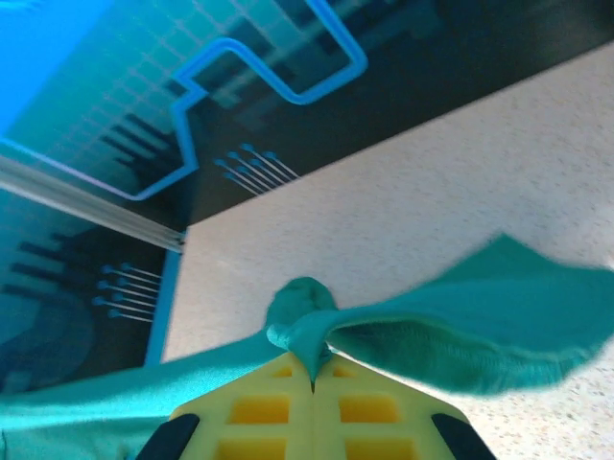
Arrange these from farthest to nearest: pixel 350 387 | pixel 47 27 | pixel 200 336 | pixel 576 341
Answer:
pixel 200 336
pixel 47 27
pixel 576 341
pixel 350 387

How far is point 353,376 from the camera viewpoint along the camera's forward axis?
0.253 ft

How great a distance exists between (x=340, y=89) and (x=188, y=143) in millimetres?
287

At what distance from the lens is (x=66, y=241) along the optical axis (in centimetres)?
79.2

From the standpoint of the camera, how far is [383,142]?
0.628 metres

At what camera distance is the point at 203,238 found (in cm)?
86.9

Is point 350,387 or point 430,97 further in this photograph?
point 430,97

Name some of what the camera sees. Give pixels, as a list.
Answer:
- cloth [480,317]

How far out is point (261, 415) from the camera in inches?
2.83

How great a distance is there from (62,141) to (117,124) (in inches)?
5.14

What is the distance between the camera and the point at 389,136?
618mm

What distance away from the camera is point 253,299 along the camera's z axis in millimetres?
686

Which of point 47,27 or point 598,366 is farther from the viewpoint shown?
point 47,27

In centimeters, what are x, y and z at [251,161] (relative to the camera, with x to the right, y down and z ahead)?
(-10.4, -13.4, 69.3)

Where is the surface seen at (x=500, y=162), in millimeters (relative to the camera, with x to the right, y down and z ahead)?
(250, -93, 486)

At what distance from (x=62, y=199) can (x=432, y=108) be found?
75.2 cm

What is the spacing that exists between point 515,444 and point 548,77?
0.444m

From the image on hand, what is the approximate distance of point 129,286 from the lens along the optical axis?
2.858ft
